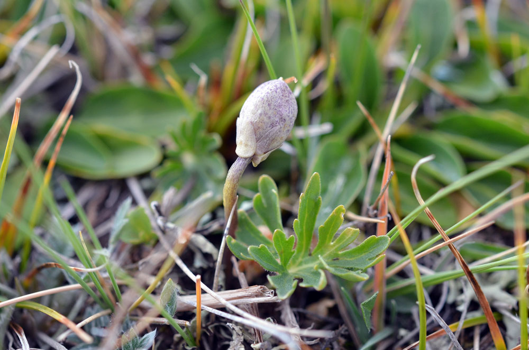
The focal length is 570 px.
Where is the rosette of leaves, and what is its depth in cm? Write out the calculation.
Position in the image: (299, 244)
Endpoints: (239, 225), (377, 261)
Size in the image = √((377 − 239)² + (261 − 225)²) = 143 px
Real size ≈ 2.9 cm
Depth = focal length × real size ÷ size in the image = 570 × 2.9 ÷ 143 = 11.6 cm
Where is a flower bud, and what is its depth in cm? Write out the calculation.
Position in the image: (265, 120)
Endpoints: (247, 157), (283, 82)
Size in the image = √((283 − 247)² + (157 − 82)²) = 83 px
Real size ≈ 1.6 cm
Depth = focal length × real size ÷ size in the image = 570 × 1.6 ÷ 83 = 11.0 cm
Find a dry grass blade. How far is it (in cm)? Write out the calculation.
Position in the image: (382, 231)
Endpoints: (377, 330), (389, 136)
Size in the image = √((389 − 377)² + (330 − 136)²) = 194 px
Real size ≈ 4.5 cm
Depth = focal length × real size ÷ size in the image = 570 × 4.5 ÷ 194 = 13.2 cm
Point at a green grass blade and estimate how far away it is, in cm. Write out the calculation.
Position in the image: (90, 232)
Endpoints: (64, 180), (120, 301)
Size in the image = √((120 − 64)² + (301 − 180)²) = 133 px
Real size ≈ 2.9 cm
Depth = focal length × real size ÷ size in the image = 570 × 2.9 ÷ 133 = 12.4 cm
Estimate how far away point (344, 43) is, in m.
0.175
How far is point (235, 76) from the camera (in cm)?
16.7
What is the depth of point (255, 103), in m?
0.111
